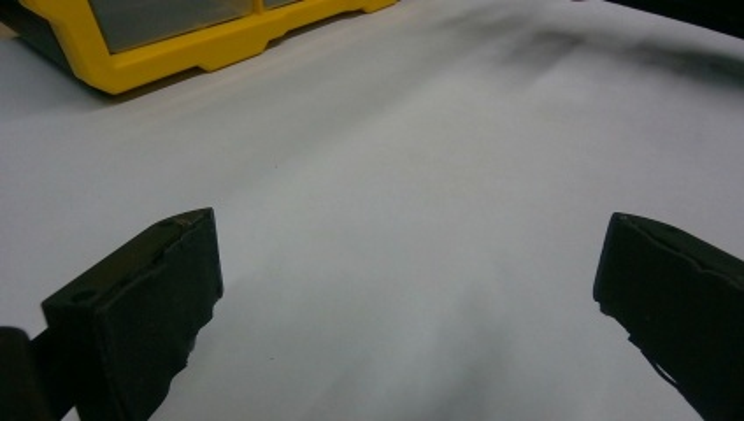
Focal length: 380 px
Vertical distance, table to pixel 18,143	0 cm.
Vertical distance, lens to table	14 cm.
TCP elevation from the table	6 cm.
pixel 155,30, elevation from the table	3 cm.
